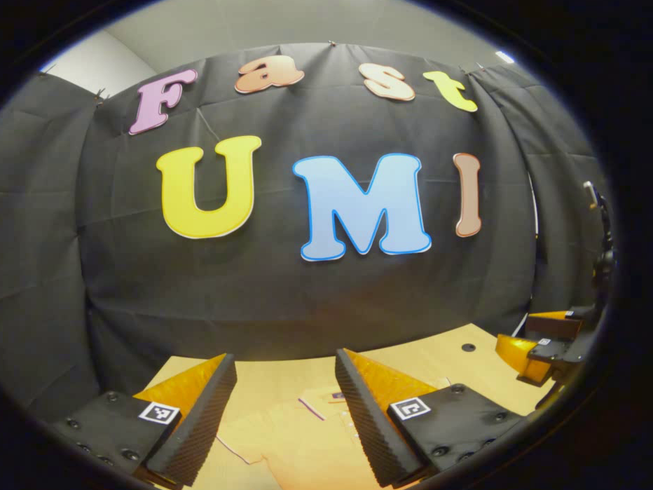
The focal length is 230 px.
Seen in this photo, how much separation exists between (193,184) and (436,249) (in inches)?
33.14

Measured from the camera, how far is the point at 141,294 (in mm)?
554

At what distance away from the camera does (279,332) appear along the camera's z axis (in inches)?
25.52

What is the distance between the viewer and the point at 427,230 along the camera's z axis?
0.698 m

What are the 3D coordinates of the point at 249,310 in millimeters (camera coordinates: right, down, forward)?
(-230, 229, 625)

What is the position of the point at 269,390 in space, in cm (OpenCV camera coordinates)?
(-13.5, 45.6, 48.1)

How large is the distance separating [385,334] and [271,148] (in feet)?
2.646

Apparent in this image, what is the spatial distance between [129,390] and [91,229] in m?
0.824

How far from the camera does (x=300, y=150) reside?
0.650m

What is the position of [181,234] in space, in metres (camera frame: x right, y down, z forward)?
(-0.442, -0.042, 0.586)

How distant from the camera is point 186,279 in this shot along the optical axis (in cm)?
59.1

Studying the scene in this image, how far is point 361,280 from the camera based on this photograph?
69.3cm

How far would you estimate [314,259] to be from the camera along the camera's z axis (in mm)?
656

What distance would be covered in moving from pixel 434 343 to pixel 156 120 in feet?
5.057

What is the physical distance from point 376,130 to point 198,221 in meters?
0.682

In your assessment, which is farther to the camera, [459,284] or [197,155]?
[459,284]

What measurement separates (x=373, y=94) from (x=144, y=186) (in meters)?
0.941

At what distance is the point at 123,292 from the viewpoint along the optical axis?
536mm

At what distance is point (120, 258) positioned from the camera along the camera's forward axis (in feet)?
1.773
